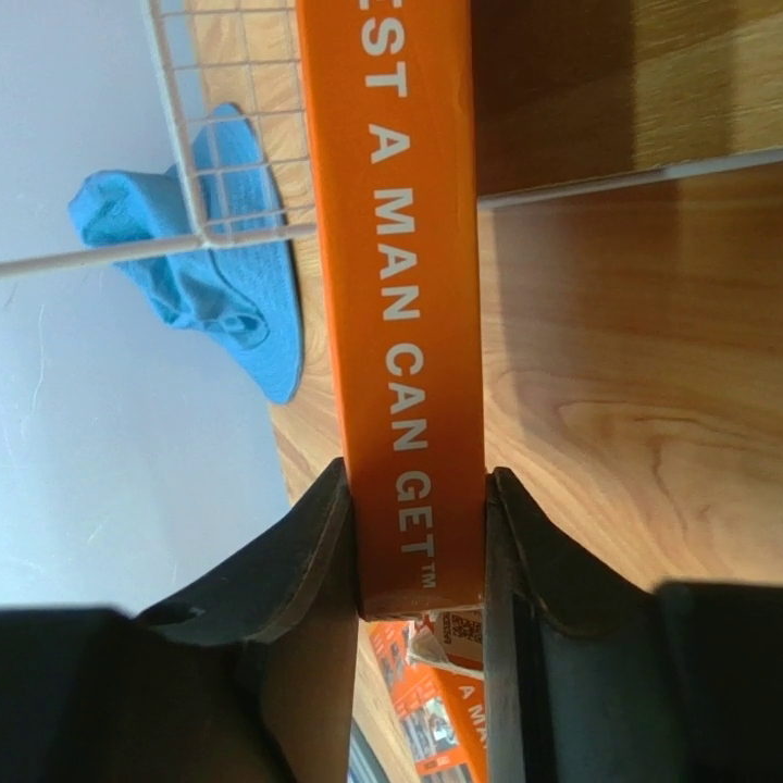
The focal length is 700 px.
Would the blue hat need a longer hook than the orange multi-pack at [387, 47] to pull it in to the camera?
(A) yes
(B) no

(A) yes

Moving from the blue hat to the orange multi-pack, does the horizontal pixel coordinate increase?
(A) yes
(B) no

(A) yes

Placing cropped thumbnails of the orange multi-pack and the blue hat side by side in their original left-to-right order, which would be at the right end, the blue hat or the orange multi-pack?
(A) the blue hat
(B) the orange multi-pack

(B) the orange multi-pack

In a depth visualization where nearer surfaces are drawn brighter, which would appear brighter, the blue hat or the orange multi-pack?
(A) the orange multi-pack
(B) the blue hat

(A) the orange multi-pack

